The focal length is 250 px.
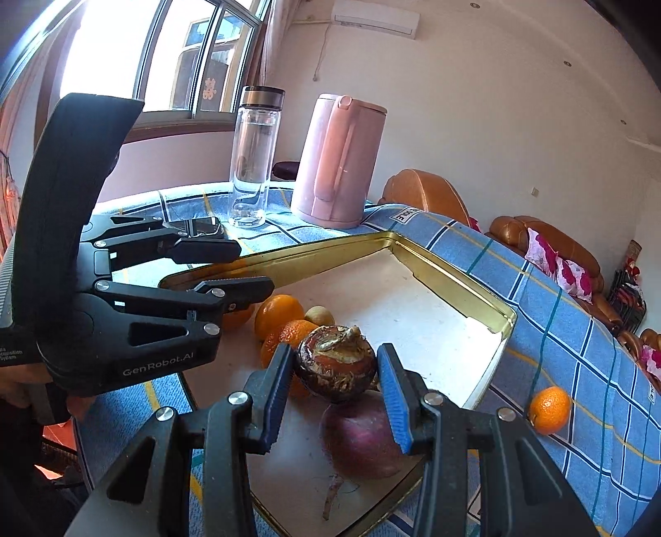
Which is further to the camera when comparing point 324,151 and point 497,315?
point 324,151

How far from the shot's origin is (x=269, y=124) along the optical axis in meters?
0.30

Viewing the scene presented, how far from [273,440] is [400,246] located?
0.30 m

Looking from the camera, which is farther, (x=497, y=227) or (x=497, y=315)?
(x=497, y=227)

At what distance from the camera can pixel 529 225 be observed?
1.99m

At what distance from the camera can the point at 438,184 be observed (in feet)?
4.13

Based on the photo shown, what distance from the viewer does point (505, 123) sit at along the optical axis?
1698 mm

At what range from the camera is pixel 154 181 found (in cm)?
111.9

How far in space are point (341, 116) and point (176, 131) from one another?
4.527ft

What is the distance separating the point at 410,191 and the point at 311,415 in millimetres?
1433

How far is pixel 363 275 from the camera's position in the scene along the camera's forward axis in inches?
11.56

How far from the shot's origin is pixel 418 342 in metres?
0.22

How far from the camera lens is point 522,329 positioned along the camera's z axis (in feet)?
0.86

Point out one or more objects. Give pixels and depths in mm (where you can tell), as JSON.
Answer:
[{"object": "gold-rimmed metal tray", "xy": [450, 281], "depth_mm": 283}, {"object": "pink kettle", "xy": [339, 161], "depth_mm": 322}, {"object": "clear glass bottle", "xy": [254, 157]}, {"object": "brown scaly bulb", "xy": [337, 366], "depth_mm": 106}, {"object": "purple onion", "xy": [360, 438], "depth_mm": 98}, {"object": "black phone", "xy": [198, 226]}]

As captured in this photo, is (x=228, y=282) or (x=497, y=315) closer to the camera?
(x=228, y=282)

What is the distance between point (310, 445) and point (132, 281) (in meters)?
0.23

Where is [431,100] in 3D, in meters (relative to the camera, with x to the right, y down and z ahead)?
(0.909, -1.710, 1.780)

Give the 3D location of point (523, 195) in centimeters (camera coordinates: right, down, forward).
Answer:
(203.0, -95.1, 203.2)
